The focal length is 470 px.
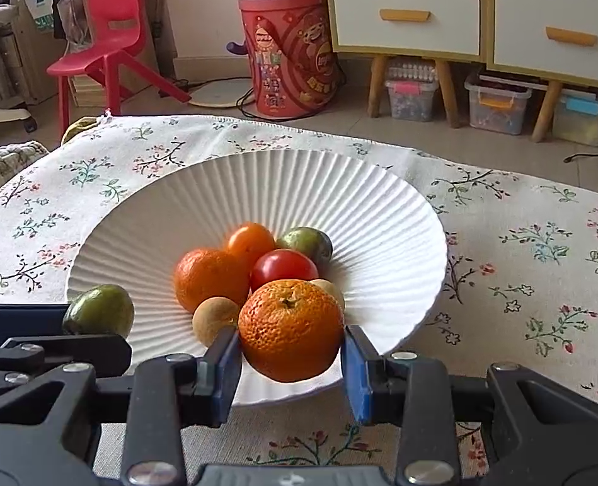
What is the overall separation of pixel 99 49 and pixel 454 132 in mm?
1066

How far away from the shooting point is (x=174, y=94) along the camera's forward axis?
1.377m

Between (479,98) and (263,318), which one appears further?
(479,98)

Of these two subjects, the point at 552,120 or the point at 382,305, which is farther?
the point at 552,120

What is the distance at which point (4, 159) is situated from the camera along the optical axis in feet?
1.476

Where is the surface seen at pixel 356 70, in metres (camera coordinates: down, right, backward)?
(-0.493, 0.168, -1.278)

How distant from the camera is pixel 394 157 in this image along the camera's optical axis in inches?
15.03

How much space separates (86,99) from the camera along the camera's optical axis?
152.1cm

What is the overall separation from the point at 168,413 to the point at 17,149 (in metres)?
0.518

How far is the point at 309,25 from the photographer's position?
1.136m

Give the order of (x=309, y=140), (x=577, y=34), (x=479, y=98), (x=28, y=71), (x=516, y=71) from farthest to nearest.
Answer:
(x=28, y=71), (x=479, y=98), (x=516, y=71), (x=577, y=34), (x=309, y=140)

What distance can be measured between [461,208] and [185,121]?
0.942ft

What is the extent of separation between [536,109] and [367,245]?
3.261 feet

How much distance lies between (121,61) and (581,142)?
126.1 centimetres

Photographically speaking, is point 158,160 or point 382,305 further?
point 158,160

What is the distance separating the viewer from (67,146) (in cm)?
45.8

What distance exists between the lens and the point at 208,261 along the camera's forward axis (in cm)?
23.6

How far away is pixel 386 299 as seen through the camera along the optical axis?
0.743 ft

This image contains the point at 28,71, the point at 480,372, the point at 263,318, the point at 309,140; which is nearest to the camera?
the point at 263,318

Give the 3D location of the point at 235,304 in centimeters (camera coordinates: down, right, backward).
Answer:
(2.9, -3.0, -22.2)

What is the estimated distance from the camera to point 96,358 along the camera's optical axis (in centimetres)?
15.6

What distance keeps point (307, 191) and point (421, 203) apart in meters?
0.082

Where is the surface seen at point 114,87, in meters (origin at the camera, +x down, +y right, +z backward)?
(-0.438, -0.524, -1.207)
